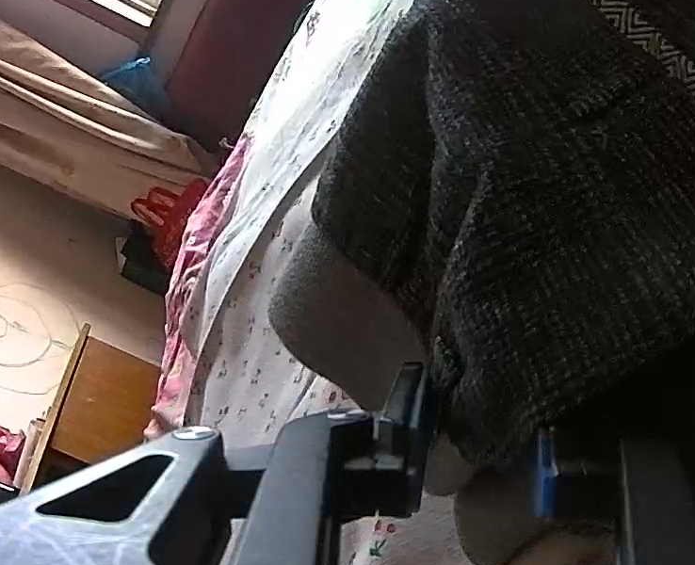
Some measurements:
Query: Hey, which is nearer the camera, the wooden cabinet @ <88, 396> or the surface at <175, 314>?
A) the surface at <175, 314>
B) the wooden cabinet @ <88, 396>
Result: A
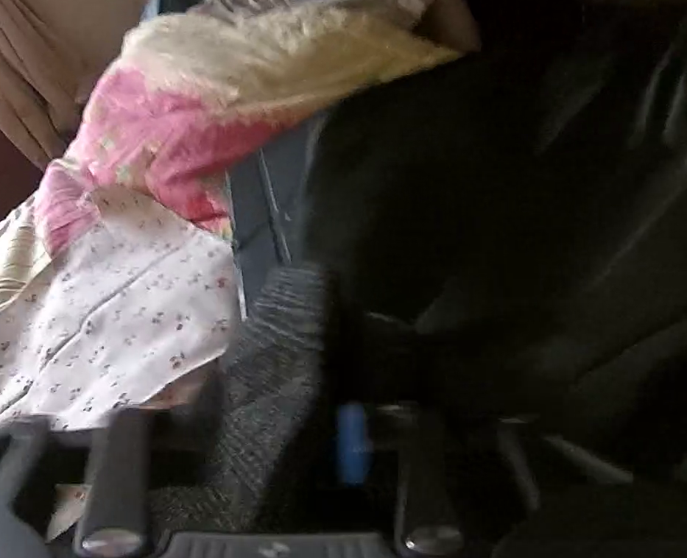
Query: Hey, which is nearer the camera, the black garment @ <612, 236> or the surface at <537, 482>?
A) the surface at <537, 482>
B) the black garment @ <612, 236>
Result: A
